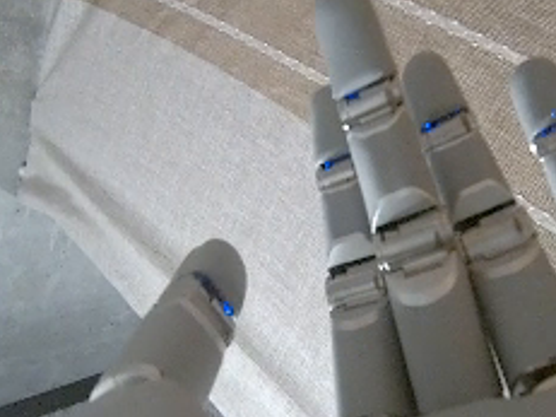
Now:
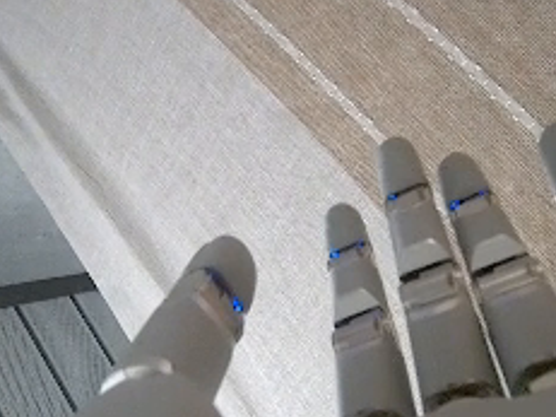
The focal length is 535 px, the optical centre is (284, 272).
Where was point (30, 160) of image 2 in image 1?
[97, 249]
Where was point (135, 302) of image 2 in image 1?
hidden
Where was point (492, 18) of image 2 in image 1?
[536, 9]
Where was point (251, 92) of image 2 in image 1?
[303, 137]
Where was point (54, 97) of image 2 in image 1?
[113, 185]
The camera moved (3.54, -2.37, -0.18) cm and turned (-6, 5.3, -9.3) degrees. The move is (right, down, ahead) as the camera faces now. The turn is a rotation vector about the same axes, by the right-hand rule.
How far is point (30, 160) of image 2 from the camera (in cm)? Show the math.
Same point in image 1: (97, 249)
Lens distortion: small, but non-square pixels can throw off triangulation
Depth ~ 99.7 cm
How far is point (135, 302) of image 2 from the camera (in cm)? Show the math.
Same point in image 1: hidden, so can't triangulate
Depth ~ 86.4 cm
